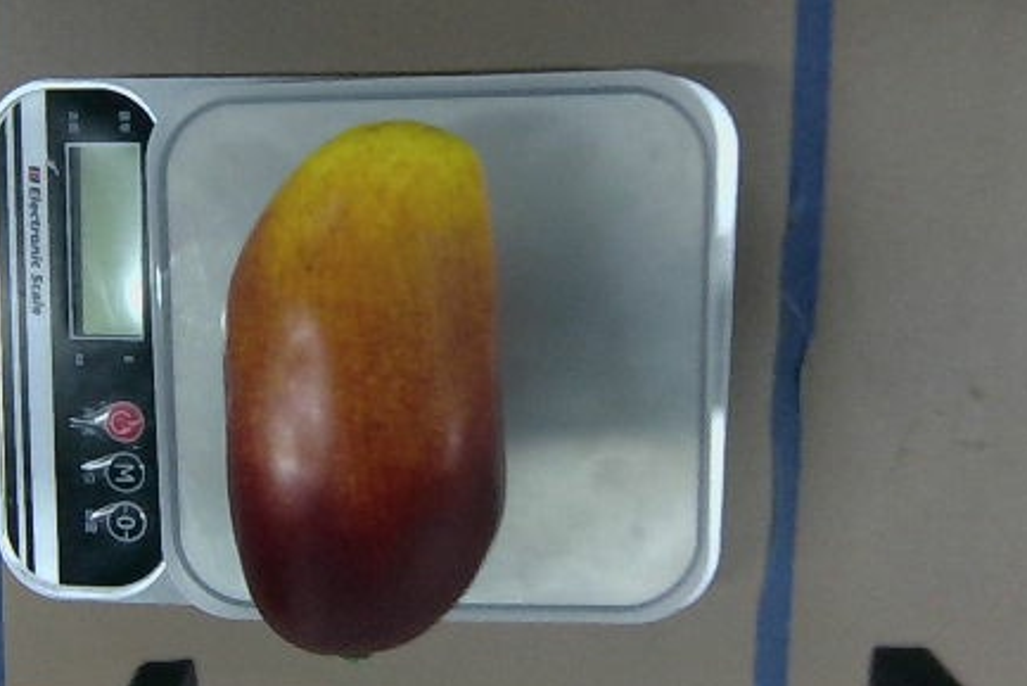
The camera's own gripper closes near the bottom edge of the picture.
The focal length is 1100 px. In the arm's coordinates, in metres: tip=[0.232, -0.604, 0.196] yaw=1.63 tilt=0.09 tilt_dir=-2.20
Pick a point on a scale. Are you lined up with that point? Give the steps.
Scale: at (126, 186)
Going straight down, the gripper lands at: (524, 469)
Offset right in the image ≈ -0.110 m
Offset up in the image ≈ 0.079 m
Image right, in the arm's axes = (cos(yaw), sin(yaw)) = (cos(1.63), sin(1.63)) = (-0.059, 0.998)
Image up, in the arm's axes = (-sin(yaw), cos(yaw)) = (-0.998, -0.059)
Move = offset right · image right + offset up · image up = -0.110 · (-0.059, 0.998) + 0.079 · (-0.998, -0.059) = (-0.072, -0.114) m
New position = tip + move = (0.232, -0.604) + (-0.072, -0.114) = (0.160, -0.718) m
Length of the move = √((-0.072)² + (-0.114)²) = 0.135 m
Lined up (within 0.02 m)? 0.135 ≥ 0.02, so no
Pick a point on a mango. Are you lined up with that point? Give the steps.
Mango: at (364, 388)
Going straight down, the gripper lands at: (524, 469)
Offset right in the image ≈ -0.032 m
Offset up in the image ≈ 0.033 m
Image right, in the arm's axes = (cos(yaw), sin(yaw)) = (cos(1.63), sin(1.63)) = (-0.059, 0.998)
Image up, in the arm's axes = (-sin(yaw), cos(yaw)) = (-0.998, -0.059)
Move = offset right · image right + offset up · image up = -0.032 · (-0.059, 0.998) + 0.033 · (-0.998, -0.059) = (-0.031, -0.034) m
New position = tip + move = (0.232, -0.604) + (-0.031, -0.034) = (0.201, -0.638) m
Length of the move = √((-0.031)² + (-0.034)²) = 0.046 m
Lined up (within 0.02 m)? 0.046 ≥ 0.02, so no
